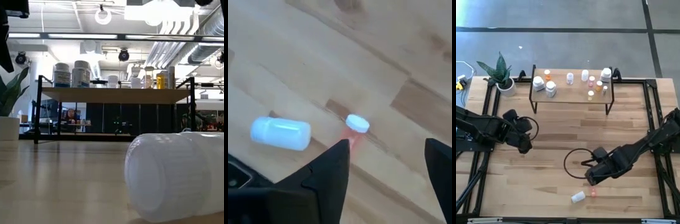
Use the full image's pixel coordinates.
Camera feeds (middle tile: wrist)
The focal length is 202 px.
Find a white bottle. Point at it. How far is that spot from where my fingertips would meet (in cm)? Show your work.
Where the fingertips would meet: pixel (390, 146), depth ≈ 10.9 cm
White bottle: pixel (280, 134), depth ≈ 22.6 cm
Ahead = object depth - fingertip depth = 22.6 - 10.9 = 11.7 cm
Right of the fingertips ≈ -11.2 cm
Down from the fingertips ≈ 0.7 cm
Total distance = sqrt(ahead^2 + right^2 + down^2) = sqrt(11.7^2 + (-11.2)^2 + 0.7^2) = 16.2 cm
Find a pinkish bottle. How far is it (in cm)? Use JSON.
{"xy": [354, 129], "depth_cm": 22.9}
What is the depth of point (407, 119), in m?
0.23
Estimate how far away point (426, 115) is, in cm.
22.9
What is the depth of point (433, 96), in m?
0.22
